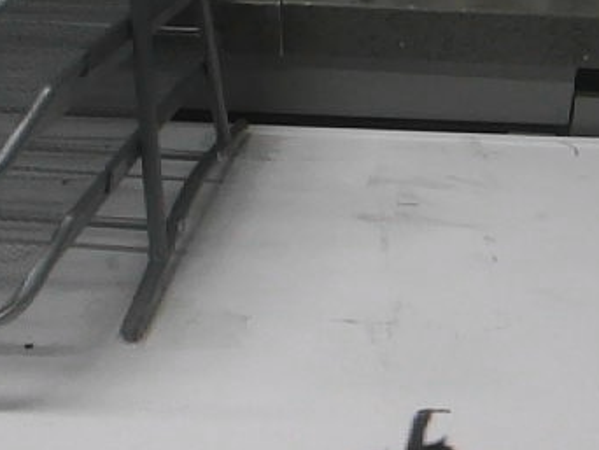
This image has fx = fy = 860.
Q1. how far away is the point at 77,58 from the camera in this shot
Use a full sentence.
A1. The camera's distance to the point at 77,58 comes out to 40.1cm.

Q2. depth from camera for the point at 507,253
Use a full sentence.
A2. Relative to the camera, the point at 507,253 sits at a depth of 51.2cm.

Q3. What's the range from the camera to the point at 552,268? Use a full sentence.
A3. The point at 552,268 has a depth from the camera of 49.3cm.

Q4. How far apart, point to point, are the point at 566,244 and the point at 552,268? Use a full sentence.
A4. Taking depth into account, the point at 566,244 and the point at 552,268 are 3.3cm apart.

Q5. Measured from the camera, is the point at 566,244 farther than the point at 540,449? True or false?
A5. true

